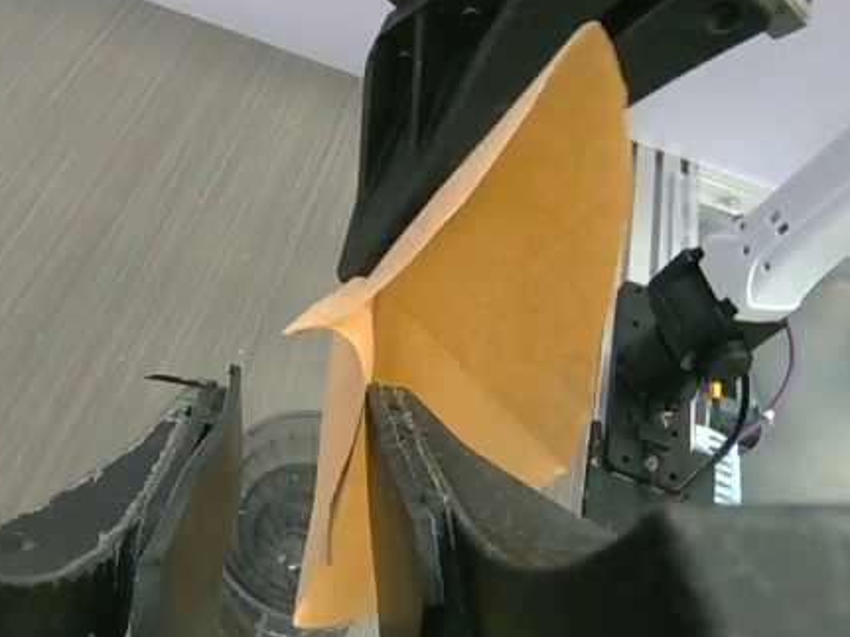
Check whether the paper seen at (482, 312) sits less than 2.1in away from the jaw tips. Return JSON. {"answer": true}
